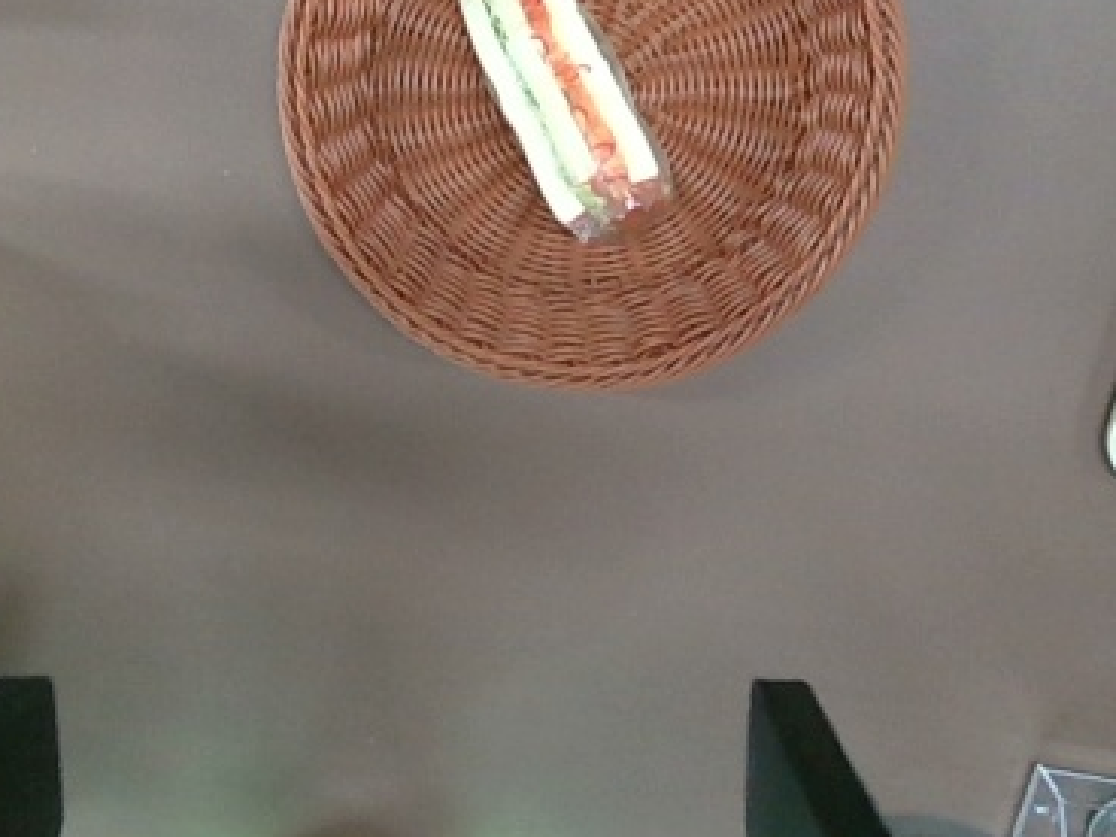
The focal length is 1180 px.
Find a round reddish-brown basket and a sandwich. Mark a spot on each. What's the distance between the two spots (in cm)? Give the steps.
Round reddish-brown basket: at (401, 186), depth ~ 61.0 cm
Sandwich: at (562, 83), depth ~ 51.3 cm
Difference across the image ~ 8.5 cm
Depth difference = 61.0 - 51.3 = 9.7 cm
Total distance = sqrt(difference across the image**2 + depth difference**2) = sqrt(8.5**2 + 9.7**2) = 12.9 cm
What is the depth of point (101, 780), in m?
0.742
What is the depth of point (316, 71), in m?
0.567
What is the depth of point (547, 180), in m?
0.500
